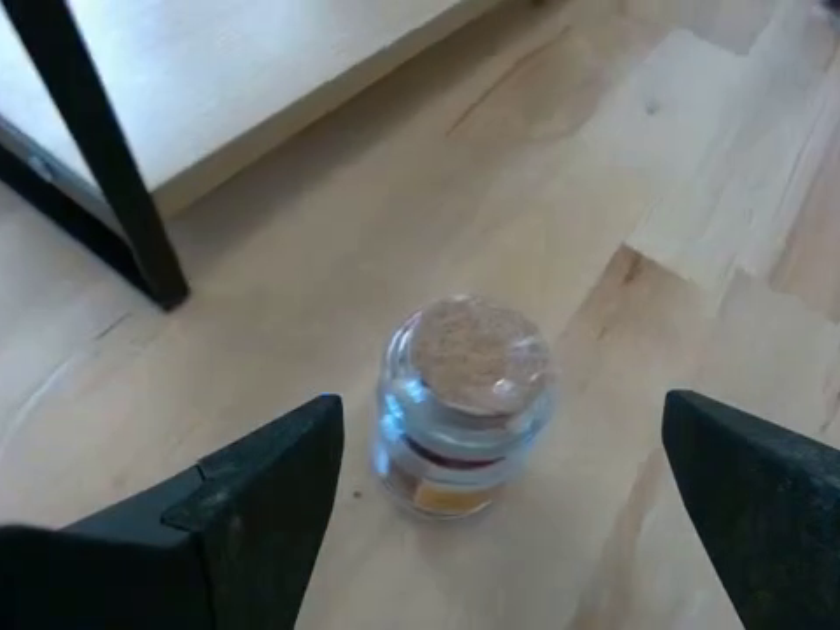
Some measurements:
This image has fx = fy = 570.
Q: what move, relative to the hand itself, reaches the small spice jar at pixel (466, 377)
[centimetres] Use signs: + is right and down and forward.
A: (-0.6, -0.5, 0.9)
